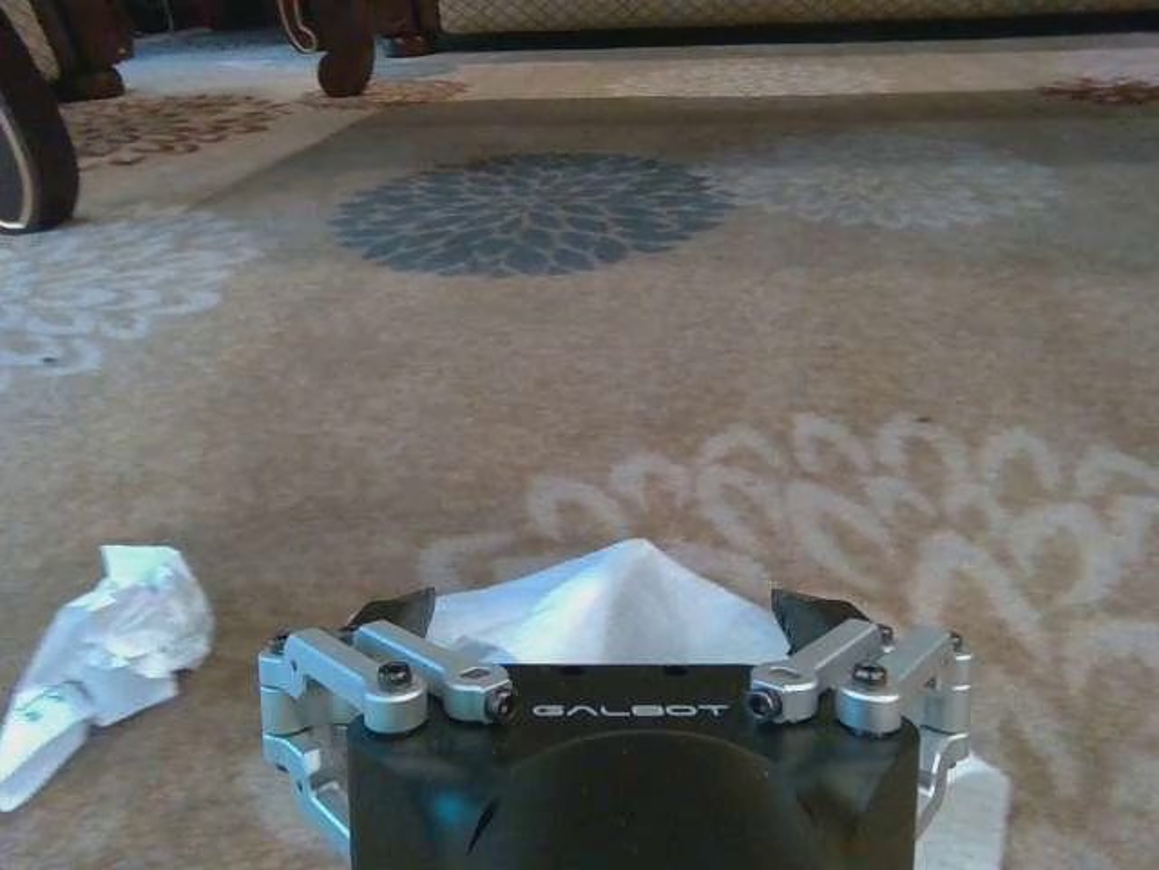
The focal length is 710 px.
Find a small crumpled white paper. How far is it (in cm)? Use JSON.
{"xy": [109, 637], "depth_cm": 21.8}
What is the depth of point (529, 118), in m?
0.99
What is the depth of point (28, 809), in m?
0.21
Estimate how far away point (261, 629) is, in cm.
26.0
